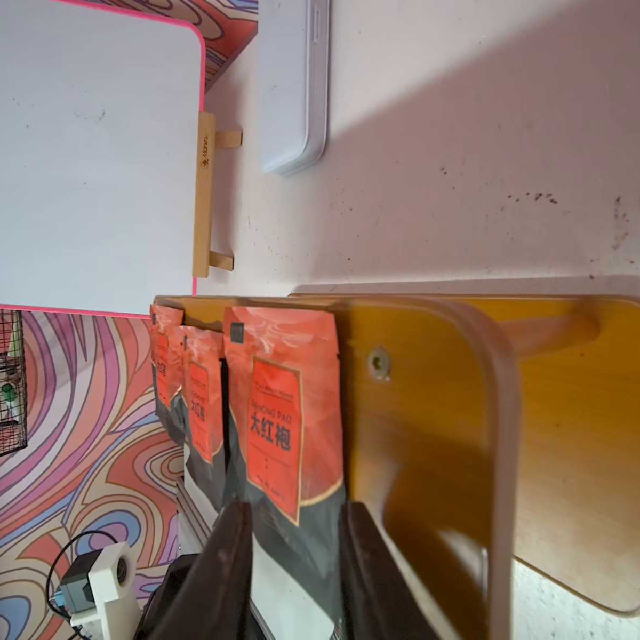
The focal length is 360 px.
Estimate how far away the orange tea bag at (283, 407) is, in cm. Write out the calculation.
Real size ~ 8.8 cm
Edges: (283, 308), (284, 568)
Apparent size = sqrt((284 - 283)**2 + (568 - 308)**2) = 260 px
Distance = focal length * real size / apparent size = 360 * 8.8 / 260 = 12.2 cm
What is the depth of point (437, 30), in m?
0.237
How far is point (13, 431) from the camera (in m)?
0.622
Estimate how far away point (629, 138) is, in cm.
16.1
